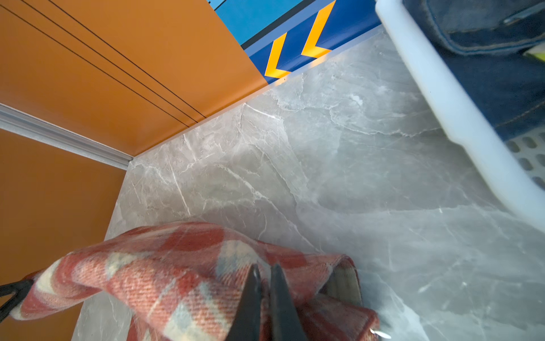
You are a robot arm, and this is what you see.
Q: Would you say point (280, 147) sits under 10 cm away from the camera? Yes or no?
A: no
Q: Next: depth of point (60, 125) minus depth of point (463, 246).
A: 39.3 cm
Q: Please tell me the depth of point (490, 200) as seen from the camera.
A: 16.4 cm
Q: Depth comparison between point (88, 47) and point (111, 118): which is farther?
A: point (111, 118)
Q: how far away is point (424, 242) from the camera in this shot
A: 17.8 cm
